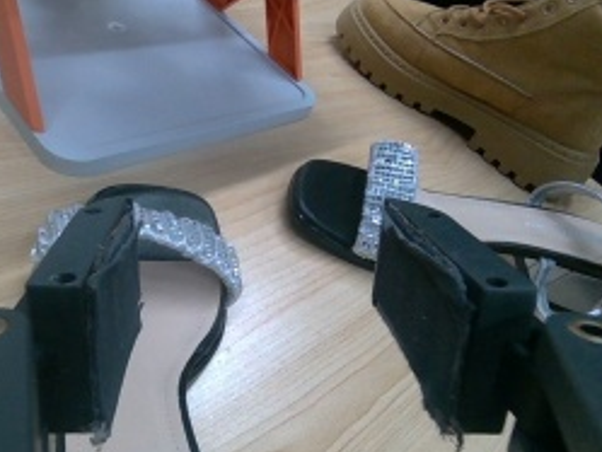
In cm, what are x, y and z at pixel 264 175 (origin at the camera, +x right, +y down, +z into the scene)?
(-2.6, -3.5, 36.4)

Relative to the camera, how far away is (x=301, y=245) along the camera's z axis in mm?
331

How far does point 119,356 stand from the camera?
8.9 cm

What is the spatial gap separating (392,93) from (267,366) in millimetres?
352

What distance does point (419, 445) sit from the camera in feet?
0.879

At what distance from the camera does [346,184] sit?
0.366m

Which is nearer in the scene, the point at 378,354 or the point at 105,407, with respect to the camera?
the point at 105,407

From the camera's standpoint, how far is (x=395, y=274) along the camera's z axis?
10.4 centimetres

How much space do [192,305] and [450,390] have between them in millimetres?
177

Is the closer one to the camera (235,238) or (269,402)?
(269,402)

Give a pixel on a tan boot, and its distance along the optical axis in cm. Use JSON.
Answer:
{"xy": [511, 66], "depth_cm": 47.2}

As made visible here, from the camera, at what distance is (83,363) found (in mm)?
75

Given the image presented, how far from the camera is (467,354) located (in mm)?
83

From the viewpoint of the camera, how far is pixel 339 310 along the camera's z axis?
12.14 inches

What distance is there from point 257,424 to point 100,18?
32.9 centimetres

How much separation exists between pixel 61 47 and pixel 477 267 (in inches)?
13.89

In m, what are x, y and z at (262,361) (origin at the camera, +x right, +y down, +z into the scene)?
(-0.020, 0.068, 0.260)

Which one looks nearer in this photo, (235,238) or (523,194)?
(235,238)
